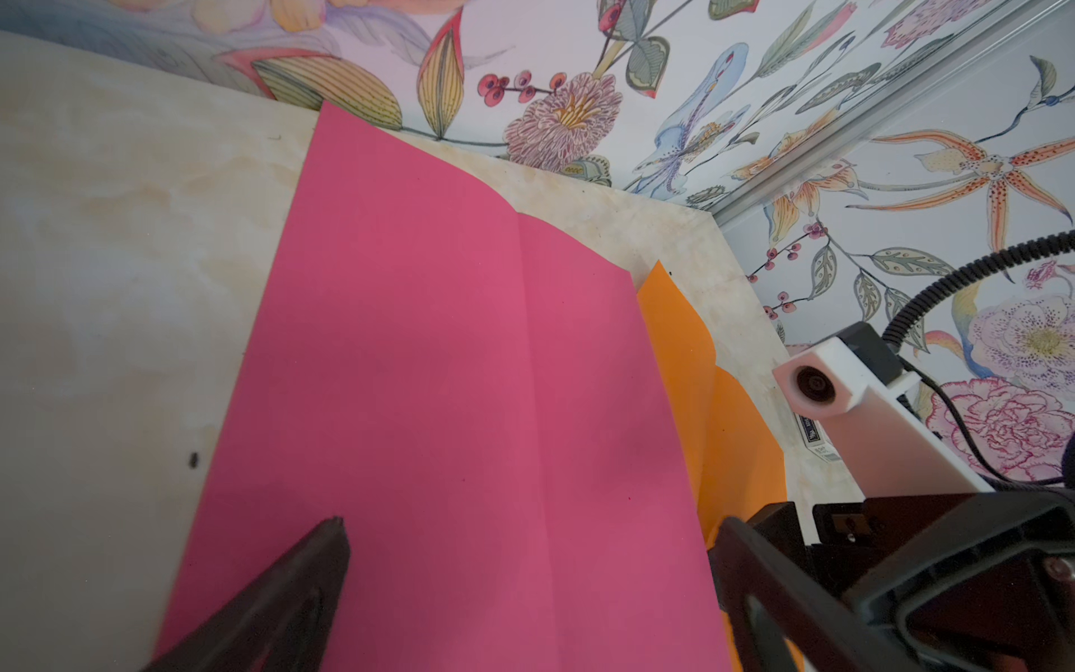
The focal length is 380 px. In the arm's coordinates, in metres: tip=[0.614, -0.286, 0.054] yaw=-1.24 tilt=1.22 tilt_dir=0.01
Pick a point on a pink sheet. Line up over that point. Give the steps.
Pink sheet: pixel (449, 407)
Where the gripper would land: (461, 556)
Error right in the image ≈ -0.012 m
Error up in the image ≈ 0.043 m
Image right, in the arm's axes = (cos(yaw), sin(yaw)) = (cos(-1.24), sin(-1.24)) = (0.325, -0.946)
Image up, in the arm's axes = (-sin(yaw), cos(yaw)) = (0.946, 0.325)
Move = error right × image right + error up × image up = -0.012 × (0.325, -0.946) + 0.043 × (0.946, 0.325) = (0.037, 0.025) m
New position = tip + move = (0.614, -0.286) + (0.037, 0.025) = (0.651, -0.261) m
Length of the move = √(0.037² + 0.025²) = 0.045 m
Already lined up (within 0.02 m)? 0.045 ≥ 0.02, so no
